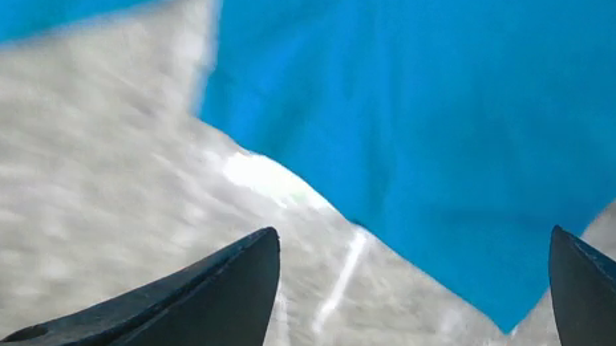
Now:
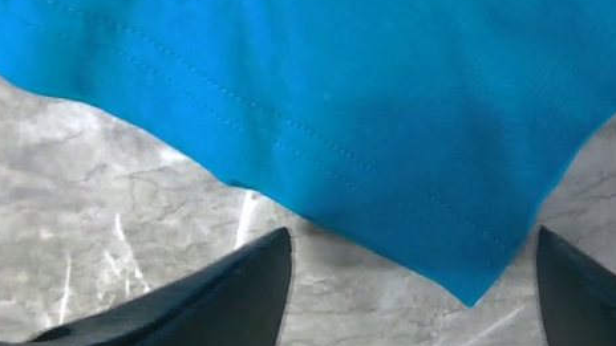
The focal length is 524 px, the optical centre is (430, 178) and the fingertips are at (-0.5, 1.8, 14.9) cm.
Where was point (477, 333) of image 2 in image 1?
out of view
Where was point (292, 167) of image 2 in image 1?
[393, 213]
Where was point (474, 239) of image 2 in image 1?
[513, 279]
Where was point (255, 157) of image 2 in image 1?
[371, 201]
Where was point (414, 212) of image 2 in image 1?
[470, 256]
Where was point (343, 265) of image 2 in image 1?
[417, 292]
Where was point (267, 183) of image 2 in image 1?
[376, 222]
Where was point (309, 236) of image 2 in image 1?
[397, 267]
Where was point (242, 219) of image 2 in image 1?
[354, 249]
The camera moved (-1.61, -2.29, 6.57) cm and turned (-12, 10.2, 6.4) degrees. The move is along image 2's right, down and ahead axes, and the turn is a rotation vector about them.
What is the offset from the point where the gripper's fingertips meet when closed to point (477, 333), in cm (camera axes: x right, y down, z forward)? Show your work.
Same point in image 1: out of view, so can't triangulate
Estimated depth ≈ 17.3 cm
Right of the camera = (x − centre x) × depth ÷ focal length = (477 − 430) × 17.3 ÷ 524 = 1.6 cm
Down from the camera = (y − centre y) × depth ÷ focal length = (333 − 178) × 17.3 ÷ 524 = 5.1 cm
Offset = (right, down, depth) − fingertips = (1.6, 5.1, 17.3) − (-0.5, 1.8, 14.9) = (2.1, 3.3, 2.4) cm
Is that point where the fingertips would close? no
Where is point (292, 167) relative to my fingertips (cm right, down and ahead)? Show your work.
Same point in image 1: (393, 213)
Lens distortion: small
Corrected for the turn = (393, 213) rotated by (12, -10.2, -6.4) degrees = (294, 112)
Parallax in y = 112 − 167 = -55 px
Pixels from centre = 112 − 178 = -66 px
Depth = (focal length × move down − pixels from centre × move ahead) ÷ parallax = (524 × (-2.29) − (-66) × 6.57) ÷ (-55) = (-1199.96 − (-433.62)) ÷ (-55) = -766.34 ÷ (-55) = 13.9 cm
Right of the camera = (x − centre x) × depth ÷ focal length = (292 − 430) × 13.9 ÷ 524 = -3.7 cm
Down from the camera = (y − centre y) × depth ÷ focal length = (167 − 178) × 13.9 ÷ 524 = -0.3 cm
Offset = (right, down, depth) − fingertips = (-3.7, -0.3, 13.9) − (-0.5, 1.8, 14.9) = (-3.2, -2.1, -1.0) cm
Is that point where the fingertips would close? no
